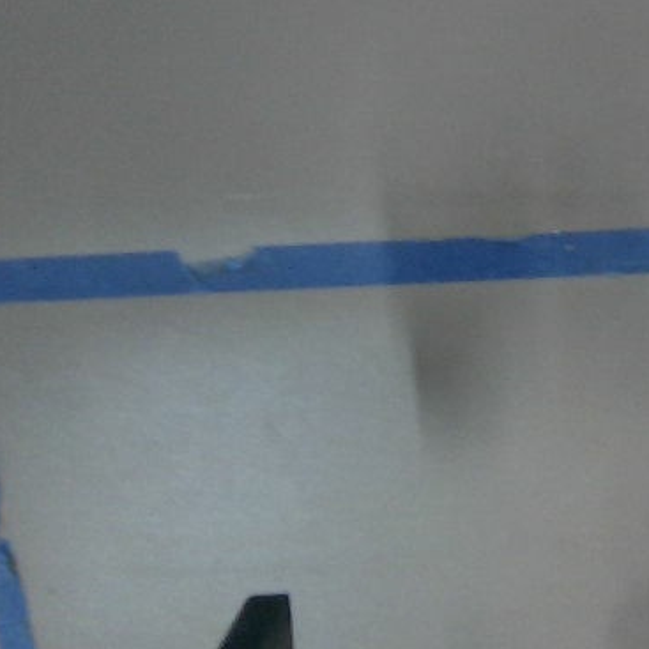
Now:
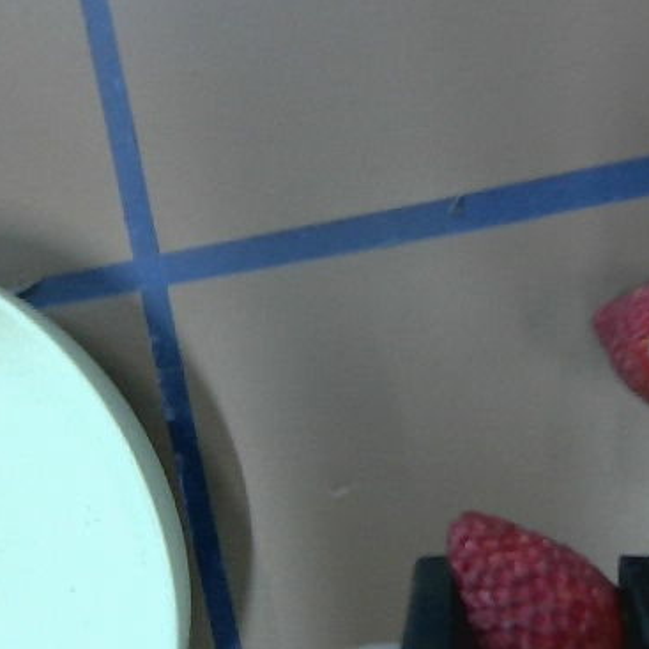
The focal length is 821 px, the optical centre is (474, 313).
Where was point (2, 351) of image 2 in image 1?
out of view
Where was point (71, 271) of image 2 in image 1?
out of view
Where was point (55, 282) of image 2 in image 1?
out of view
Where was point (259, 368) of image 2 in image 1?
out of view
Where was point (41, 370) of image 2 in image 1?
out of view
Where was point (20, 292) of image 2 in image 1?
out of view
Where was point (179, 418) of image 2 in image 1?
out of view
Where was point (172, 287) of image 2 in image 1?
out of view
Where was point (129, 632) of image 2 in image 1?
out of view
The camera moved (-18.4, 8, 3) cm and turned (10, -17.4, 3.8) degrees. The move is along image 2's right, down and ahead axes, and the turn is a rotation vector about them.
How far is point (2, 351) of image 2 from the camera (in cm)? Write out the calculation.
Same point in image 1: out of view, so can't triangulate
Depth by eye ≈ 25.3 cm
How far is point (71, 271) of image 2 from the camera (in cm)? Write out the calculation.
Same point in image 1: out of view, so can't triangulate
Depth by eye ≈ 25.4 cm
